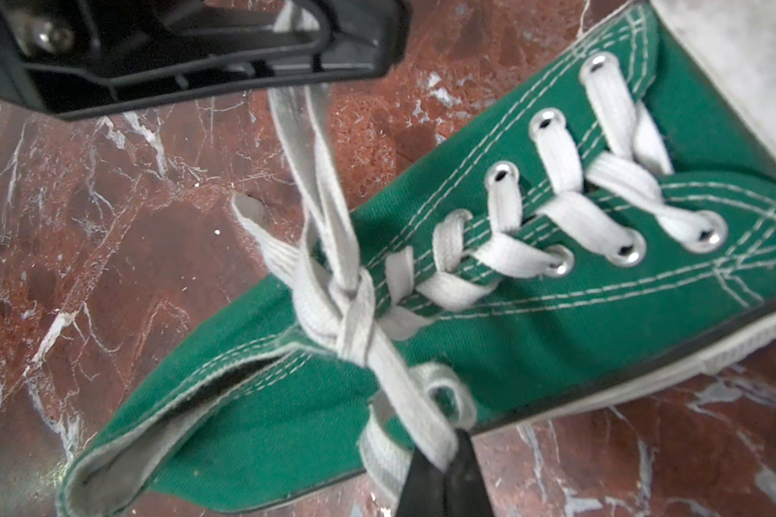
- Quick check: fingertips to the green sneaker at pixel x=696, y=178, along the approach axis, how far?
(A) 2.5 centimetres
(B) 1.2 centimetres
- A
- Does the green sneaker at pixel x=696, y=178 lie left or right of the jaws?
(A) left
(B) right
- B
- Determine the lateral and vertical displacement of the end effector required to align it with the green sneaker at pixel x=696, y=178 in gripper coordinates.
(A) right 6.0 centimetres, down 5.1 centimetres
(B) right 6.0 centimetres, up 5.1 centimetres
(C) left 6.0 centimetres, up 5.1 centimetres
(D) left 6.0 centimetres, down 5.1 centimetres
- B
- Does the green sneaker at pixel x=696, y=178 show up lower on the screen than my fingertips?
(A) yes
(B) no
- B
